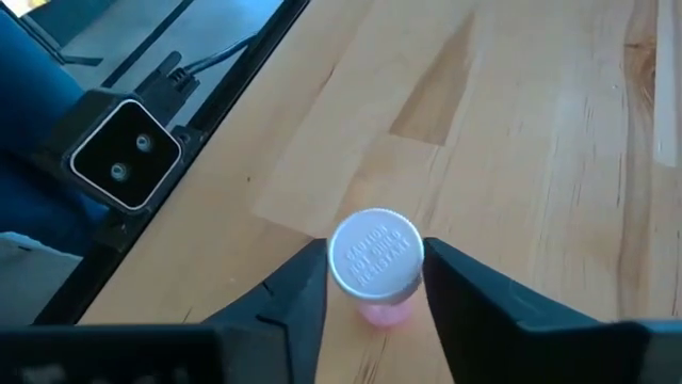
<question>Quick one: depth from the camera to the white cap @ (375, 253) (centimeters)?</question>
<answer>About 9.4 cm.</answer>
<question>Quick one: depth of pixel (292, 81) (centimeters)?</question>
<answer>About 22.1 cm.</answer>
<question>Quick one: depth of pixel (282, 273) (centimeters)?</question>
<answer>About 7.9 cm.</answer>
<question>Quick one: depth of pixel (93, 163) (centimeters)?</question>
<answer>About 14.5 cm.</answer>
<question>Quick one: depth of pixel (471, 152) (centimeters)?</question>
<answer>About 17.7 cm.</answer>
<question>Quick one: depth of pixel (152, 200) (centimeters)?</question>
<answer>About 17.1 cm.</answer>
